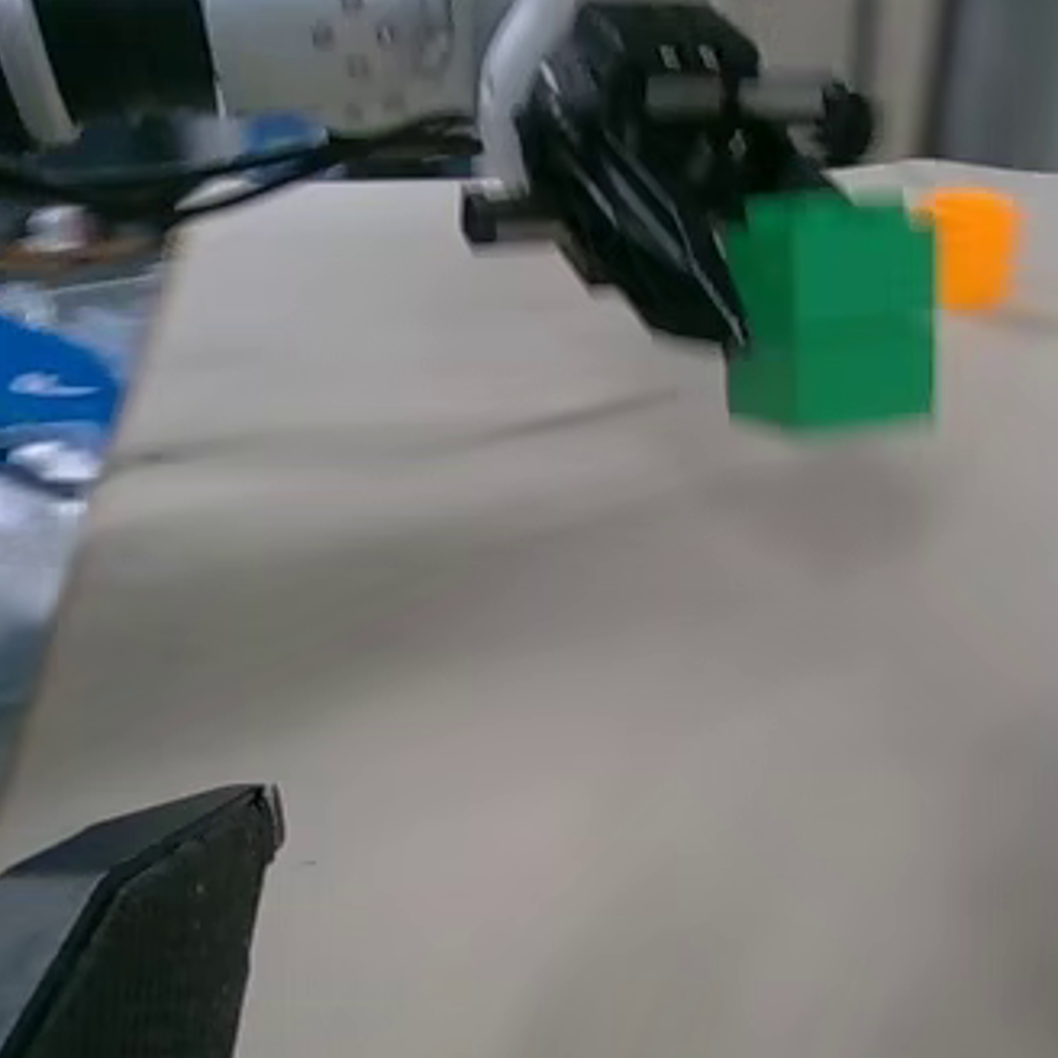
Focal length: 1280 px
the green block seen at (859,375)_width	2.1 centimetres
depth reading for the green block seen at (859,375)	28.5 centimetres
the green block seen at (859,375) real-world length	4.8 centimetres
